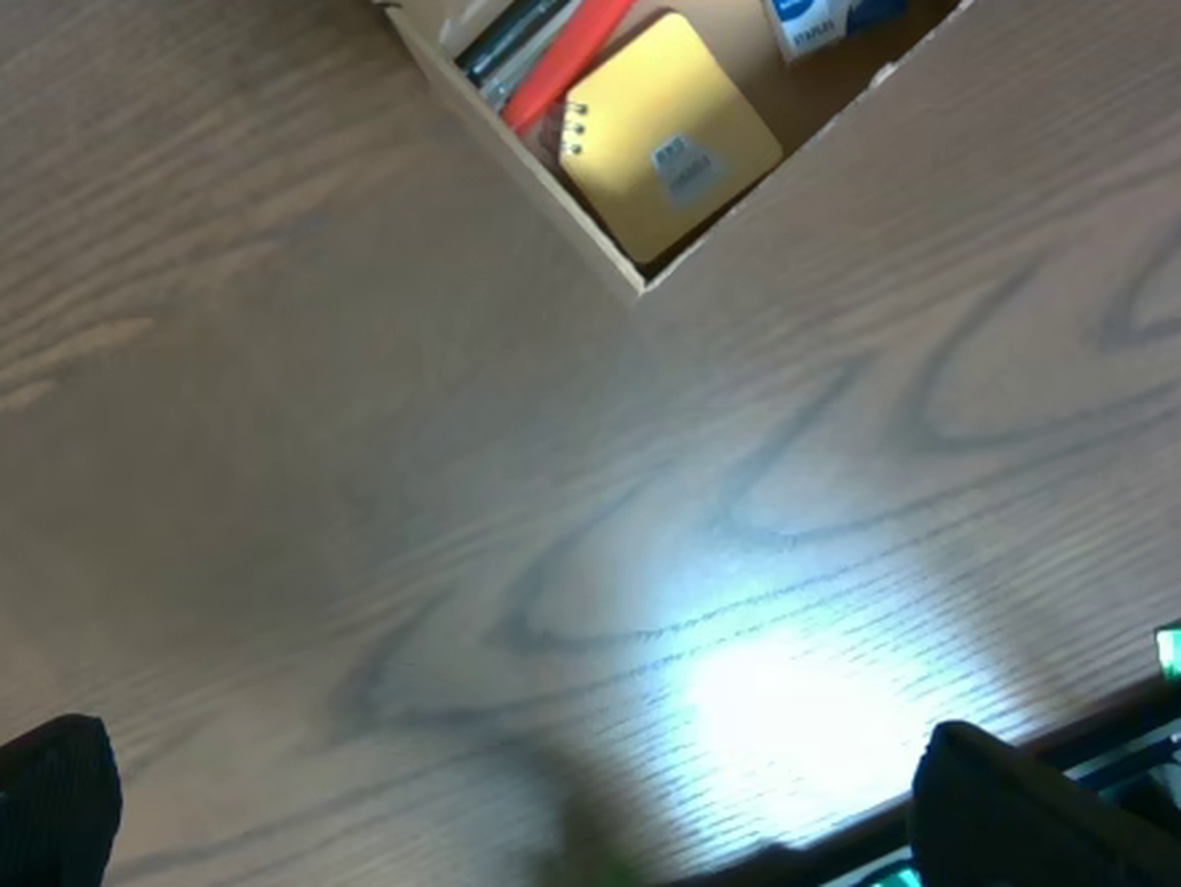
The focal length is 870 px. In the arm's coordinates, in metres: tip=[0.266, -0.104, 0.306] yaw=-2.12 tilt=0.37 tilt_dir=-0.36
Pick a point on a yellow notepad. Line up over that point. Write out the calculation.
Yellow notepad: at (669, 145)
Going straight down, the gripper lands at: (552, 469)
Error right in the picture ≈ 0.048 m
Error up in the picture ≈ 0.143 m
Picture right, in the arm's axes = (cos(yaw), sin(yaw)) = (cos(-2.12), sin(-2.12)) = (-0.522, -0.853)
Picture up, in the arm's axes = (-sin(yaw), cos(yaw)) = (0.853, -0.522)
Move = error right × picture right + error up × picture up = 0.048 × (-0.522, -0.853) + 0.143 × (0.853, -0.522) = (0.097, -0.116) m
Target = tip + move = (0.266, -0.104) + (0.097, -0.116) = (0.363, -0.220) m
Length of the move = √(0.097² + (-0.116)²) = 0.151 m
Already lined up (within 0.02 m)? 0.151 ≥ 0.02, so no
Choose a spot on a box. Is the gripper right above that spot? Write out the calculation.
Box: at (728, 20)
Going straight down, the gripper lands at: (552, 469)
Error right in the picture ≈ 0.074 m
Error up in the picture ≈ 0.200 m
Picture right, in the arm's axes = (cos(yaw), sin(yaw)) = (cos(-2.12), sin(-2.12)) = (-0.522, -0.853)
Picture up, in the arm's axes = (-sin(yaw), cos(yaw)) = (0.853, -0.522)
Move = error right × picture right + error up × picture up = 0.074 × (-0.522, -0.853) + 0.200 × (0.853, -0.522) = (0.132, -0.168) m
Target = tip + move = (0.266, -0.104) + (0.132, -0.168) = (0.398, -0.272) m
Length of the move = √(0.132² + (-0.168)²) = 0.214 m
Lined up (within 0.02 m)? 0.214 ≥ 0.02, so no
